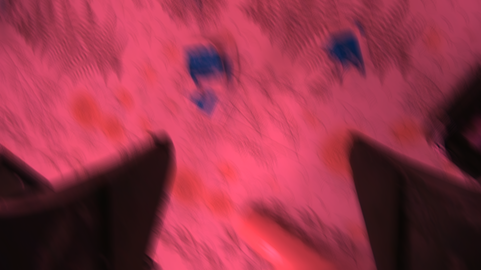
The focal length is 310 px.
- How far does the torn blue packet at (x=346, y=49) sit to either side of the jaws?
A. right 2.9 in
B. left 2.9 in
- A.
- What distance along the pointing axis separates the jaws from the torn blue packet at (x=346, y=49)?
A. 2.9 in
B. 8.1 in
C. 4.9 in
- C.
